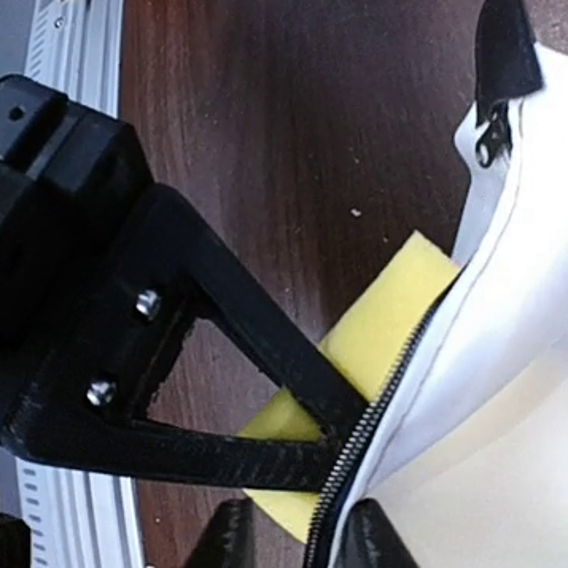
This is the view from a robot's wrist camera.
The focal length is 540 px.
The yellow sponge block: lateral and vertical shift needed to align the TCP?
15 mm to the right, then 17 mm up

Is 40 mm more than the distance from the fingertips to the white zip pouch? True or false?
false

Distance of the yellow sponge block from the lens?
117 mm

